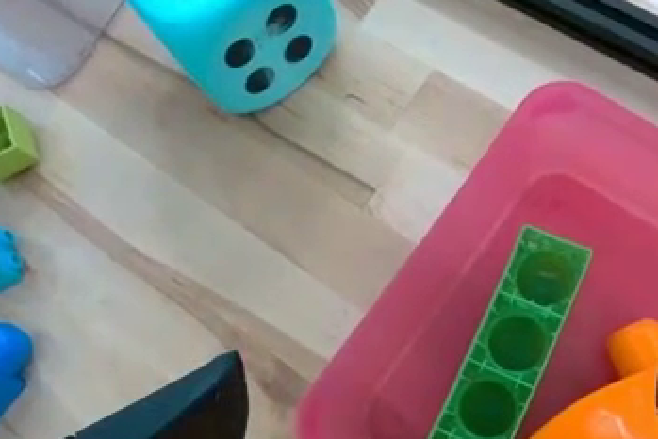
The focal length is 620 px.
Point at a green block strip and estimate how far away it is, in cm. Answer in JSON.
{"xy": [496, 390], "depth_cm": 25.8}
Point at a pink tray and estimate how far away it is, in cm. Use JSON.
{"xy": [434, 287], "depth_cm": 30.9}
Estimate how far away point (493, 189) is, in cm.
31.4
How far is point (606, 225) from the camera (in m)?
0.302
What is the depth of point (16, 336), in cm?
32.0
